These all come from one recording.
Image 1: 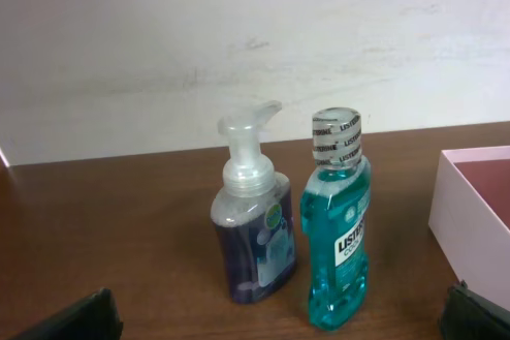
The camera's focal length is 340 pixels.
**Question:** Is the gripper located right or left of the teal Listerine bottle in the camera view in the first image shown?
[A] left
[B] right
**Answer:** [A] left

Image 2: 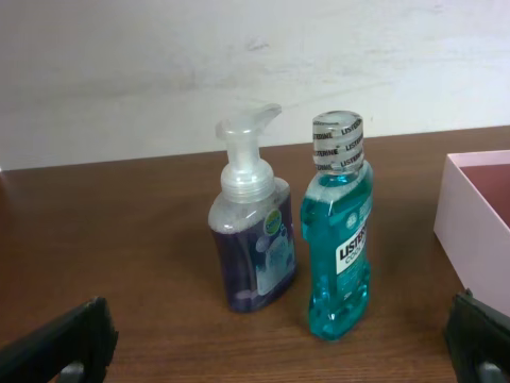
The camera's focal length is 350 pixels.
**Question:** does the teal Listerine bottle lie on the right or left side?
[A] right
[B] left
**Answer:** [A] right

